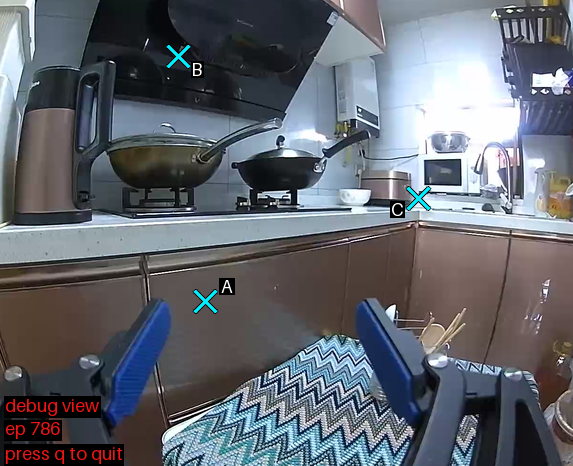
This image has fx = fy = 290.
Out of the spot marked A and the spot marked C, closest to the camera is the spot marked A.
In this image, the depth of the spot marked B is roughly 76.7 cm.
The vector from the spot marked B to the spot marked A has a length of 77.3 cm.
